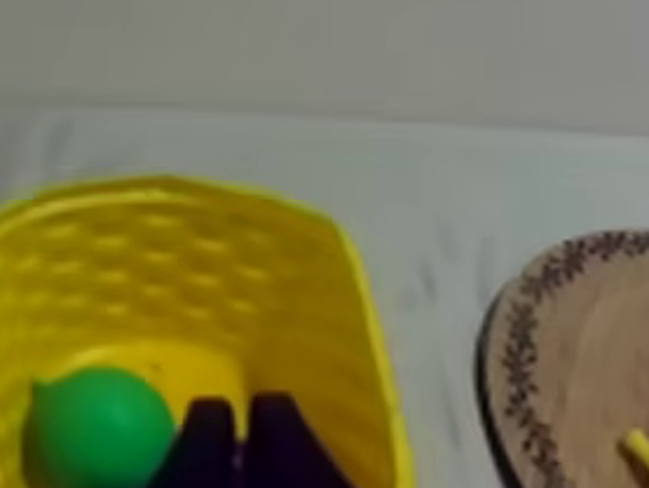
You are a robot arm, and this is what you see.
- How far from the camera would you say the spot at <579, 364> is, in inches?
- The camera sees the spot at <579, 364> at a depth of 21.5 in.
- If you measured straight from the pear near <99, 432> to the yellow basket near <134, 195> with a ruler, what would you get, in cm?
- The yellow basket near <134, 195> lies at a distance from the pear near <99, 432> of about 12.4 cm.
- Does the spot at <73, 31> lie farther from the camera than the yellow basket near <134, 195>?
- yes
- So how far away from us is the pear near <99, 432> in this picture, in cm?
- The pear near <99, 432> lies at roughly 40.2 cm from the camera.
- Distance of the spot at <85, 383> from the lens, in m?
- In camera coordinates, the spot at <85, 383> has a depth of 0.413 m.
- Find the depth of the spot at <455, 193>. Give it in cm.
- The distance between the lens and the spot at <455, 193> is 66.4 cm.
